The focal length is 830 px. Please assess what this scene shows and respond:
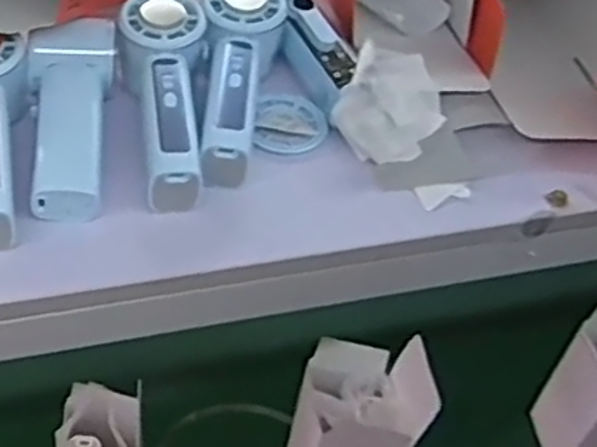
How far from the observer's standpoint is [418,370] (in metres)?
0.748

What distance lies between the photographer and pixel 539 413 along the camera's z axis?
978 mm

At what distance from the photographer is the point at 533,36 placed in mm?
695

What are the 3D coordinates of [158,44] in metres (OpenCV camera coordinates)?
(-0.088, -0.114, 0.516)

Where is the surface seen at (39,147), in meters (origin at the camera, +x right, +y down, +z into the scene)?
(-0.157, -0.045, 0.486)

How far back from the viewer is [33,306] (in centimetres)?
46.0

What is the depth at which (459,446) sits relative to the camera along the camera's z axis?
98.4 centimetres

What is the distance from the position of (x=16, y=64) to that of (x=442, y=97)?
0.283m

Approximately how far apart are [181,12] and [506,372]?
2.109 ft

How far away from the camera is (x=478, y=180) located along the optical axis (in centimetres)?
55.0

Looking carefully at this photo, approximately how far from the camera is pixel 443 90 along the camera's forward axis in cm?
58.5

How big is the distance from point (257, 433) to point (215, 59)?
484mm

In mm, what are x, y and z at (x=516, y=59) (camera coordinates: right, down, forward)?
(171, -137, 722)

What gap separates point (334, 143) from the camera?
0.556 m

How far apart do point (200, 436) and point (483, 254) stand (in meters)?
0.453

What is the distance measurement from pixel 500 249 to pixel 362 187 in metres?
0.092

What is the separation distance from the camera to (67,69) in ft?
1.669

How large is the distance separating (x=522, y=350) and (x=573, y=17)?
49.0cm
